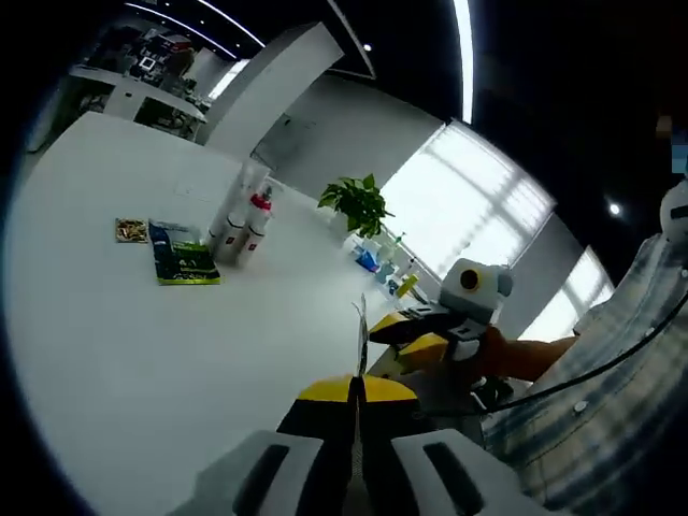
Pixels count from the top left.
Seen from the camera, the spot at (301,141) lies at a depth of 9 feet.
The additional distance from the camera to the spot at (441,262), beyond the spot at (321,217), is 3 feet.
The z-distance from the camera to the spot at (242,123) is 7 feet.
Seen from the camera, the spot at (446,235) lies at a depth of 8 feet.
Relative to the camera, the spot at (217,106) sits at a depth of 6 feet.
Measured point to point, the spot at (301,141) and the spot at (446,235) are 8 feet apart.
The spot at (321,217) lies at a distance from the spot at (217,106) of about 7 feet.
